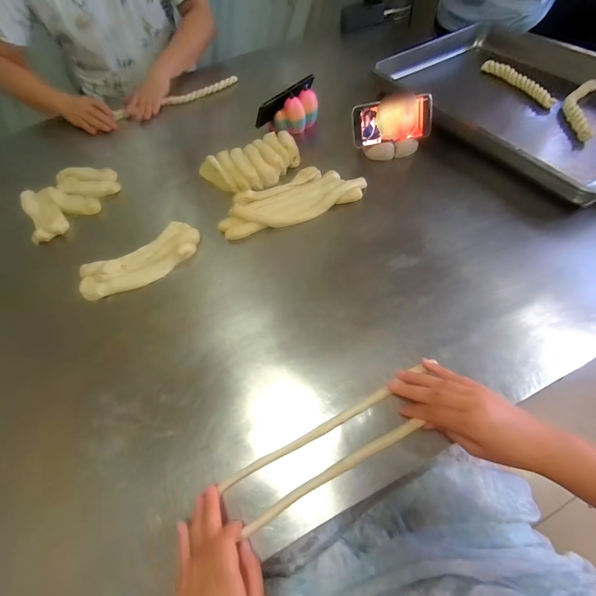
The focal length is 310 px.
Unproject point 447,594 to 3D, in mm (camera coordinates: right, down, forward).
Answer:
(171, 338, 349)

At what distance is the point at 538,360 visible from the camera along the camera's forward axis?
1.315 feet

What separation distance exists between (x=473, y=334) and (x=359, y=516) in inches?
12.48

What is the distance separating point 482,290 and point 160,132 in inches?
35.16

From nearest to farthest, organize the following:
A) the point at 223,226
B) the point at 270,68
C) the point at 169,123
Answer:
the point at 223,226 → the point at 169,123 → the point at 270,68

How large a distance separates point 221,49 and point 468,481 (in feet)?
5.557

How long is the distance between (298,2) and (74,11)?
94.9 cm

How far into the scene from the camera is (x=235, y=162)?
62.1 cm

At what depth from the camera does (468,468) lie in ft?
1.437

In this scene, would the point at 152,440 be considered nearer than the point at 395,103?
Yes

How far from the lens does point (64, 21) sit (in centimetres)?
82.9

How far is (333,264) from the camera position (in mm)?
510

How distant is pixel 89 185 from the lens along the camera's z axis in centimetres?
65.8

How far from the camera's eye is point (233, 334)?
17.72 inches

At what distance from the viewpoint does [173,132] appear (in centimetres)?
87.4

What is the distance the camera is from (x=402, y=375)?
1.257 feet

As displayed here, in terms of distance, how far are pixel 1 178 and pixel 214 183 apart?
3.277 feet

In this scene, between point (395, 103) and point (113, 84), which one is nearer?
point (395, 103)

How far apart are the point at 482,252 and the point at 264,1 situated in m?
1.509

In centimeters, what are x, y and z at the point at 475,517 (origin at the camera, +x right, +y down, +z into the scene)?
(23.3, 28.9, 40.3)

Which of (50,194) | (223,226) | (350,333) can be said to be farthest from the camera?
(50,194)

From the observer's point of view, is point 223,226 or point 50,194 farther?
point 50,194

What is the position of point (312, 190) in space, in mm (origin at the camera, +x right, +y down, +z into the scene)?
(28, -203, 577)
